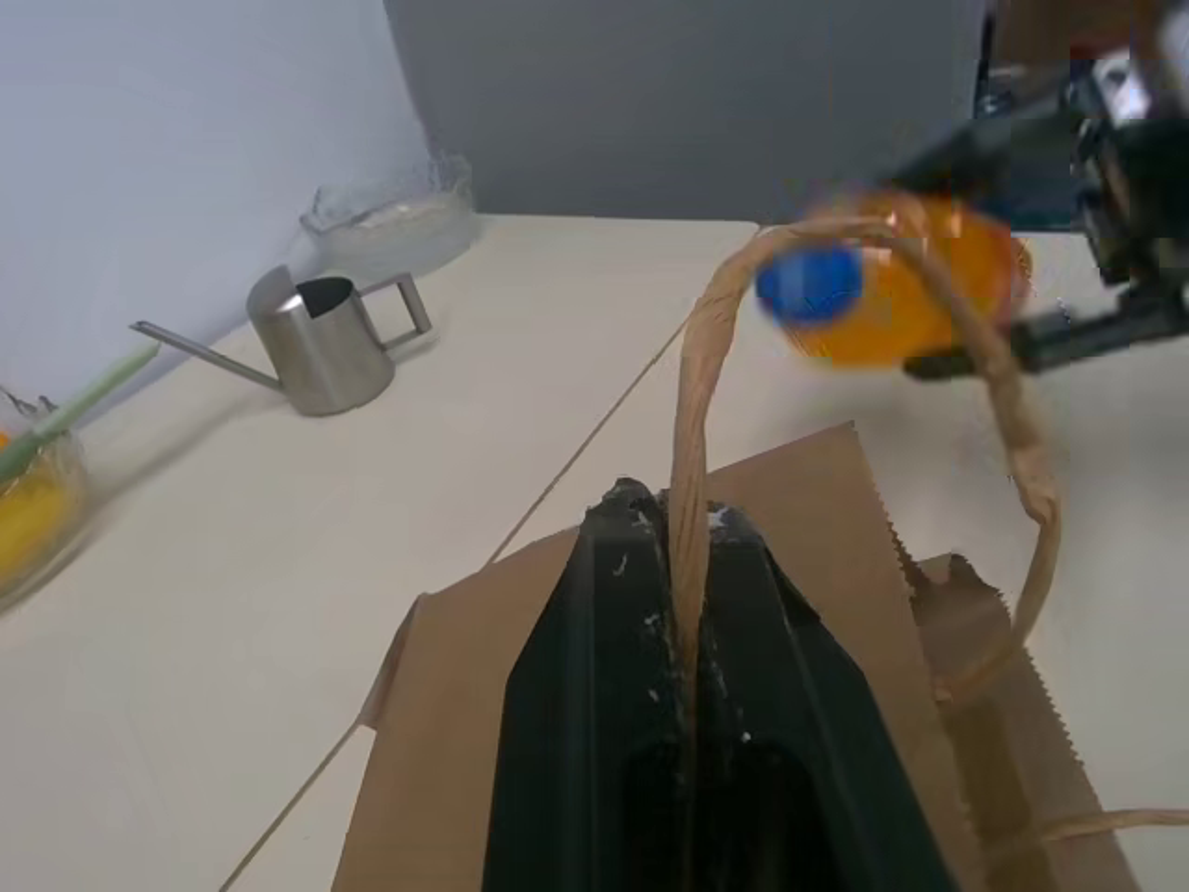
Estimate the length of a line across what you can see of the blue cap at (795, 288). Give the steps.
Real size ≈ 3.3 cm
Endpoints: (759, 292), (862, 282)
Size in pixels = √((862 − 759)² + (292 − 282)²) = 103 px
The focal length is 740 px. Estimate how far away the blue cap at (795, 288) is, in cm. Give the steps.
Depth = focal length × real size / size in pixels = 740 × 3.3 / 103 = 23.7 cm
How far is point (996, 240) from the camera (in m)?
0.23
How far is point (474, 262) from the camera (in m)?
0.65
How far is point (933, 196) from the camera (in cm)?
24.4
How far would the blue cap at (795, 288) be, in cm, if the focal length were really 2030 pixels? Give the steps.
Depth = focal length × real size / size in pixels = 2030 × 3.3 / 103 = 65.0 cm
